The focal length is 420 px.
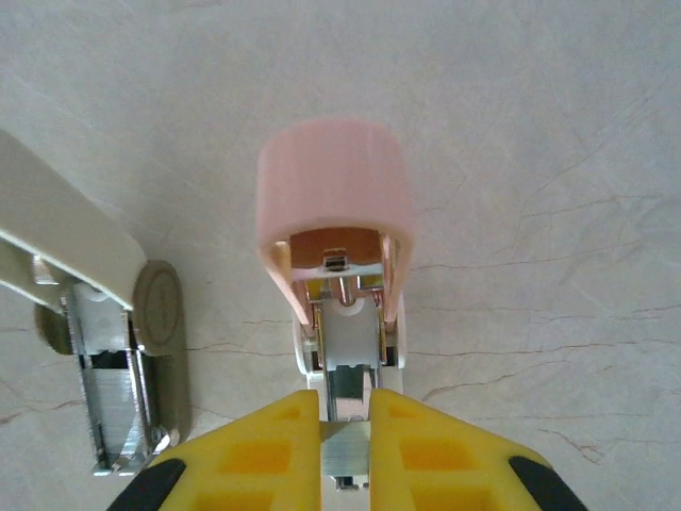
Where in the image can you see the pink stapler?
(335,229)

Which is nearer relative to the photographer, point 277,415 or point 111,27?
point 277,415

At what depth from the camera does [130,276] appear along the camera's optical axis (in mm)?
100

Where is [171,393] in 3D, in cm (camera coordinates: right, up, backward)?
(-4.7, -4.0, -12.1)

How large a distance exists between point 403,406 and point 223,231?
7.2 cm

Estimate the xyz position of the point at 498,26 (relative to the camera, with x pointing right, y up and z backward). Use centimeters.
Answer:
(4.4, 6.2, -11.1)

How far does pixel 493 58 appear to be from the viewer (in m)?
0.113

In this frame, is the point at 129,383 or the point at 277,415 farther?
the point at 129,383

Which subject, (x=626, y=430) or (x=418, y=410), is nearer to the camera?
(x=418, y=410)

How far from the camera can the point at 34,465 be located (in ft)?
0.447

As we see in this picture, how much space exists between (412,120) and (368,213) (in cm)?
7.6

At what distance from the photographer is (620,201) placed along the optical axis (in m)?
0.117

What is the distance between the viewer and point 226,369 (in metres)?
0.129

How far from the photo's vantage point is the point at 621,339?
0.404 ft

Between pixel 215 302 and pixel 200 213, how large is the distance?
0.027 metres

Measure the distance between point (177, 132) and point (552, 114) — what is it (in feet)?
0.345

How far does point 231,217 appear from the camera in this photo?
12.2 centimetres

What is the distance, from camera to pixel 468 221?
120mm
